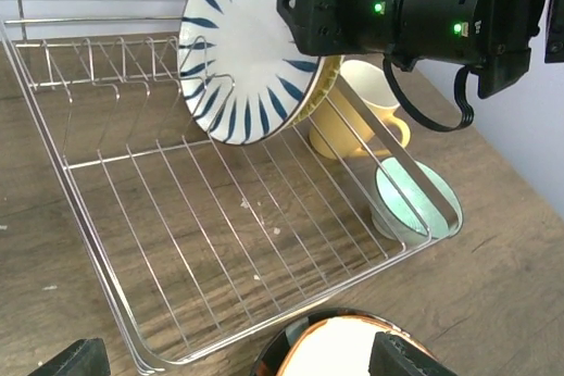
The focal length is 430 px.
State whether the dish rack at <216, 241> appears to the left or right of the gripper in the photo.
Left.
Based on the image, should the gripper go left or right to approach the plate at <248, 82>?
Right.
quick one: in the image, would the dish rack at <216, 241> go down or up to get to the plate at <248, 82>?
Up.
